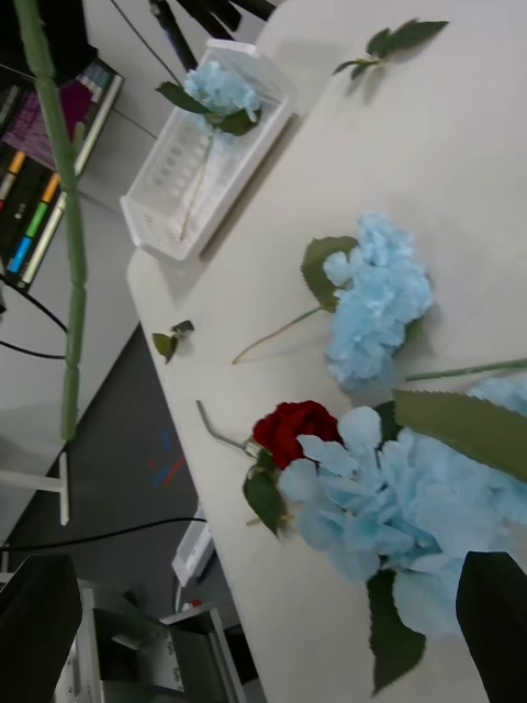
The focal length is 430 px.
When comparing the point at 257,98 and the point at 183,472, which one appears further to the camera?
the point at 183,472

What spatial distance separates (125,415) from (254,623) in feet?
7.910

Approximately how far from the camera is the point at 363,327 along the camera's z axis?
14.86 inches

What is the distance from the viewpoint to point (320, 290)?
53.3cm

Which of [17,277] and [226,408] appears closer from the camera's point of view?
[226,408]

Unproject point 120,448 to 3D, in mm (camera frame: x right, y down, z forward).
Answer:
(-841, 585, 2633)

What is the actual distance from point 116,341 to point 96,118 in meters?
1.425

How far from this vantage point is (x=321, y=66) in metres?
0.716

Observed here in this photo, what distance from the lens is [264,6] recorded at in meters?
1.063

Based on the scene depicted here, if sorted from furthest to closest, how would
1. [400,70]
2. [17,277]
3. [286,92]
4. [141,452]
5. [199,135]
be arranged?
[141,452] → [17,277] → [199,135] → [286,92] → [400,70]

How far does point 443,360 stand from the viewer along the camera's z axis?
383mm

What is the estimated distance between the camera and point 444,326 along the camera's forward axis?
39.3 centimetres

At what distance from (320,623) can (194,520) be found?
1.433 m

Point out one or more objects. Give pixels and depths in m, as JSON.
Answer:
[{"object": "blue flower", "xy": [225, 88], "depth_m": 0.743}]

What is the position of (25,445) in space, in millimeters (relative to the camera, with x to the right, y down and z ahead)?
(-1690, 674, 3121)

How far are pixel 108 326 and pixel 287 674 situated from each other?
2705 mm

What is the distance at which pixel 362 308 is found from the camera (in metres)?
0.377

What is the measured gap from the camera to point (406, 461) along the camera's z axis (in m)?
0.287
